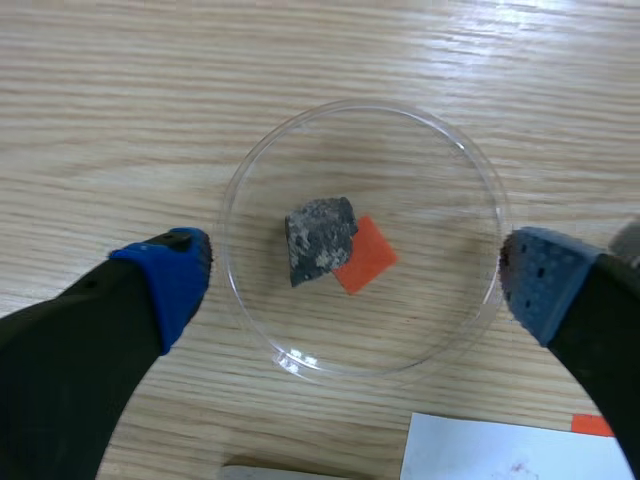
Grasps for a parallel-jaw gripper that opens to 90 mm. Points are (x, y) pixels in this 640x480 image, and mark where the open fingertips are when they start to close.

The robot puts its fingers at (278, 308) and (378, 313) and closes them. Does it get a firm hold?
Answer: No

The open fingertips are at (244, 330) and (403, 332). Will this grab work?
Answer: No

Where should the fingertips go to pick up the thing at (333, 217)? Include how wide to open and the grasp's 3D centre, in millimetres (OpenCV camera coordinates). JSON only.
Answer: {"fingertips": [[258, 218], [386, 256]], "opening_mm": 43, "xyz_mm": [0, -3, 127]}

